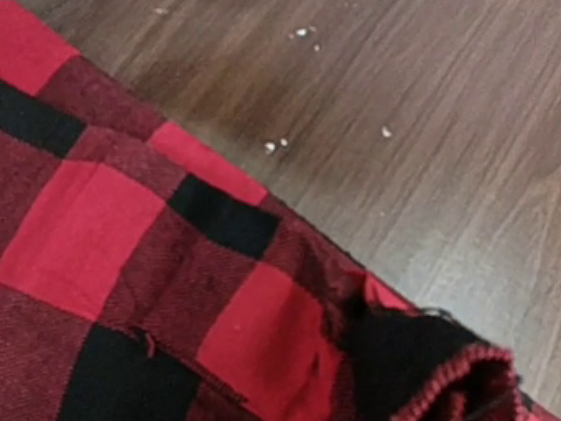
the spot at pixel (x=298, y=96) depth (from camera) = 19.5 cm
camera depth of the spot at pixel (x=288, y=106) = 19.3 cm
depth at the spot at pixel (x=311, y=191) = 18.6 cm
